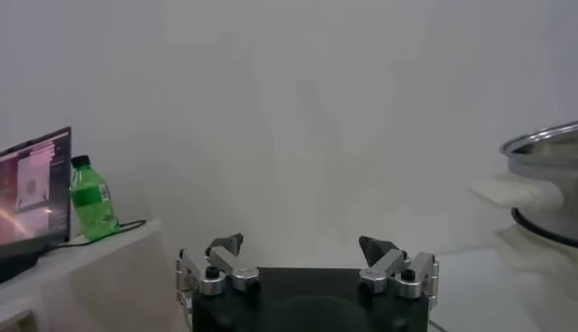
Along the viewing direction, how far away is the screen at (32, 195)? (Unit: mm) about 677 mm
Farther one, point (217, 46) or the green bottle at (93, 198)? point (217, 46)
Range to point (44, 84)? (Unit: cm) about 84.1 cm
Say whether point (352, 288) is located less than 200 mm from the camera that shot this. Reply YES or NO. YES
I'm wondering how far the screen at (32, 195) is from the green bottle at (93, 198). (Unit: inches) about 9.7 in
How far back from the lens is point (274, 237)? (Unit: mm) about 699 mm
